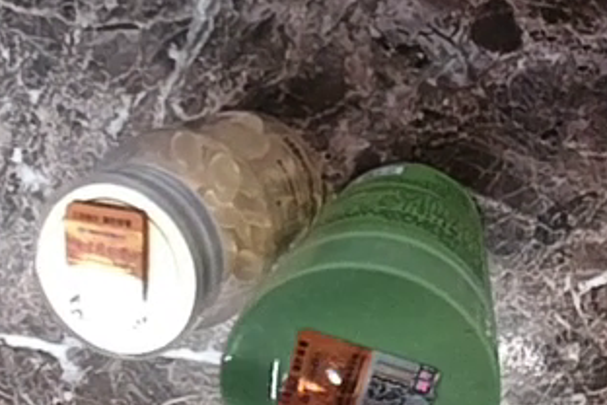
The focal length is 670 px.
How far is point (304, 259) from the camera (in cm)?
11.1
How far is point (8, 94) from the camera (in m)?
0.232
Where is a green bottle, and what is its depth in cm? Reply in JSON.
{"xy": [362, 353], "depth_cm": 10.5}
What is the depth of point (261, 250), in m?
0.152
